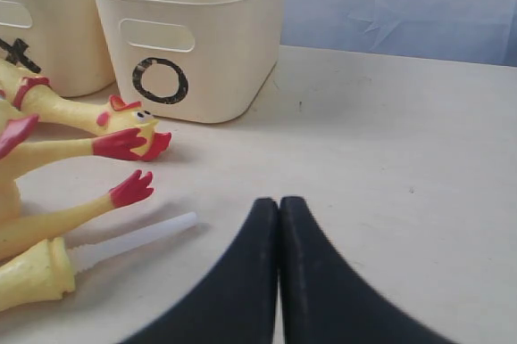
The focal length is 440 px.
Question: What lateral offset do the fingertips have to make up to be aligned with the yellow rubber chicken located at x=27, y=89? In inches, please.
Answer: 9.8 inches to the left

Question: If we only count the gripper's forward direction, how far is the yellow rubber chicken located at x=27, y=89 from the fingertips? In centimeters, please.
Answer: 32.8 centimeters

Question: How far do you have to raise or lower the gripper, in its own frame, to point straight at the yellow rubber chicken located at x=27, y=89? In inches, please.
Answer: 2.5 inches down

